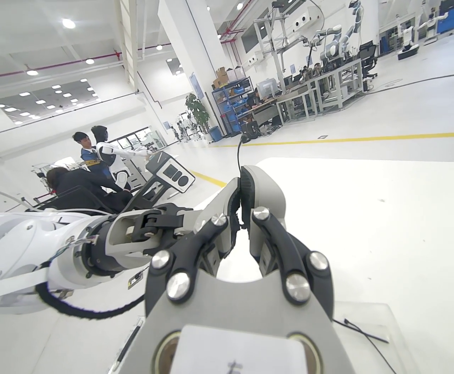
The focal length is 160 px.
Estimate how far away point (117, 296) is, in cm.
130.9
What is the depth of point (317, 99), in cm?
396.6
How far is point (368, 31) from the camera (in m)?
4.588
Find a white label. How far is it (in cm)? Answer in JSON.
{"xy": [205, 350], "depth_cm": 4.3}
